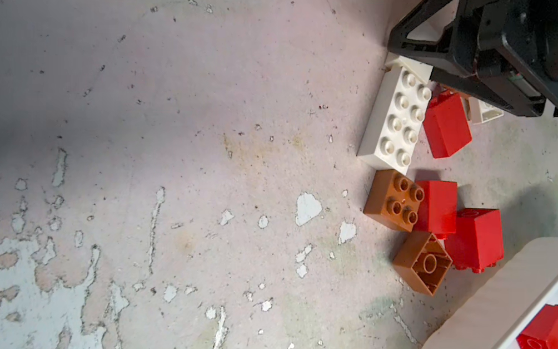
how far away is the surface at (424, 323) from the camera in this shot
0.283 meters.
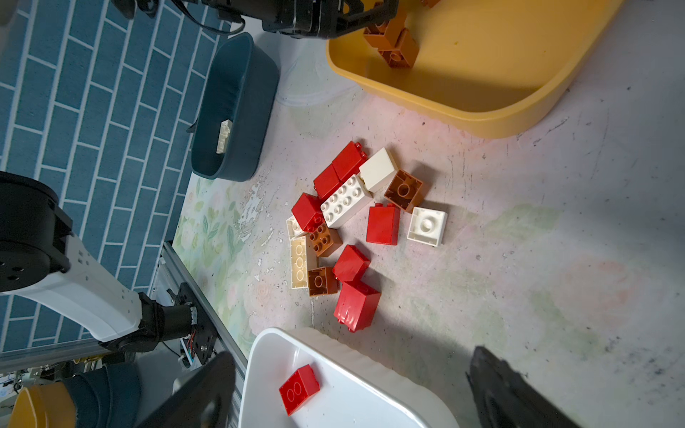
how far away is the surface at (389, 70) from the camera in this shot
0.301 meters.
